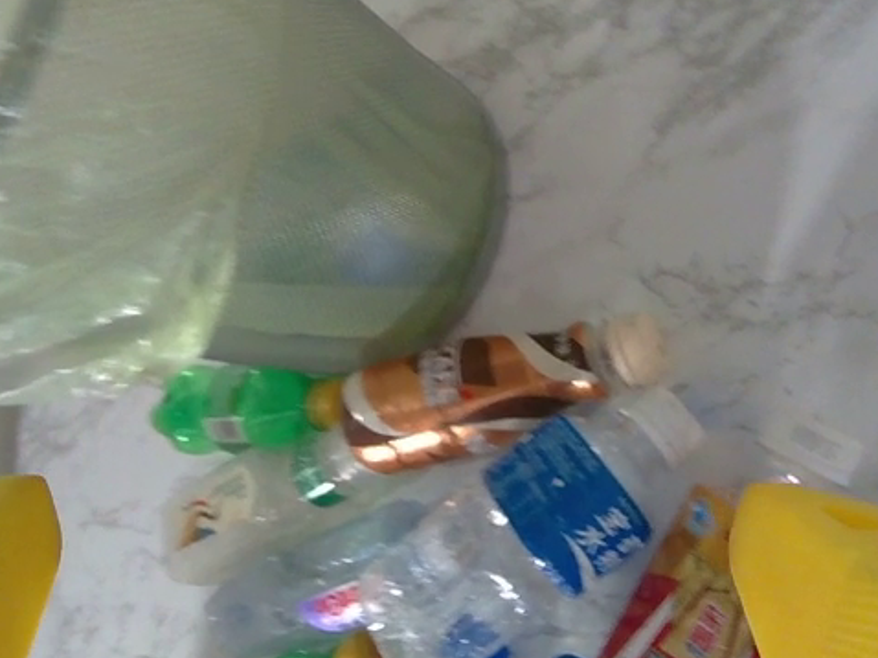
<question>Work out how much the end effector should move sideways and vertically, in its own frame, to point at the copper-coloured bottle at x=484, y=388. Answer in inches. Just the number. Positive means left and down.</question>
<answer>[-1.6, 5.4]</answer>
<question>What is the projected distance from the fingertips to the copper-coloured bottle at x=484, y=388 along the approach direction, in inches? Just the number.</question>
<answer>8.5</answer>
